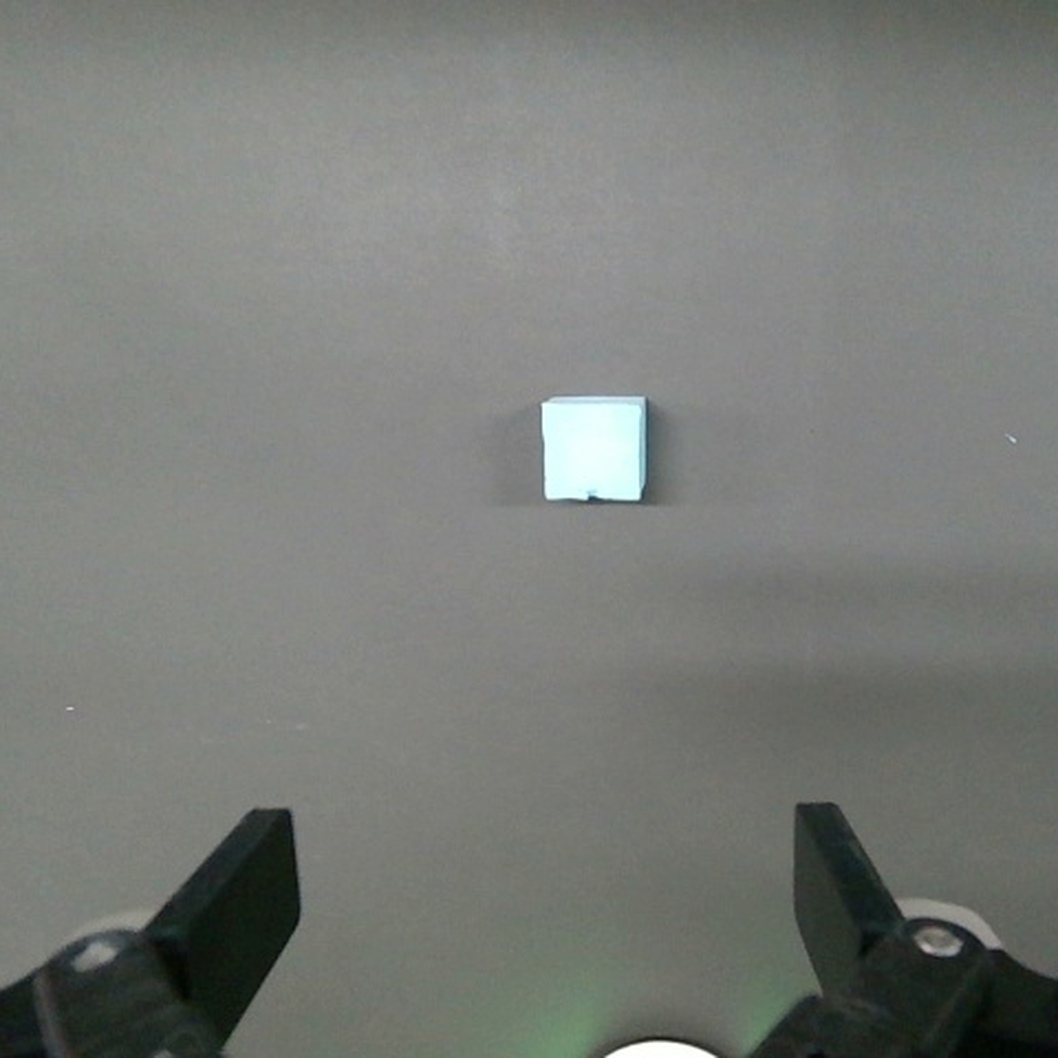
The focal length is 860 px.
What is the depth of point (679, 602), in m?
0.603
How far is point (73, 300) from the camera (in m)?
0.595
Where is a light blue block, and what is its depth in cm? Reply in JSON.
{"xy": [591, 435], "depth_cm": 52.1}
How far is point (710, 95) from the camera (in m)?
0.528
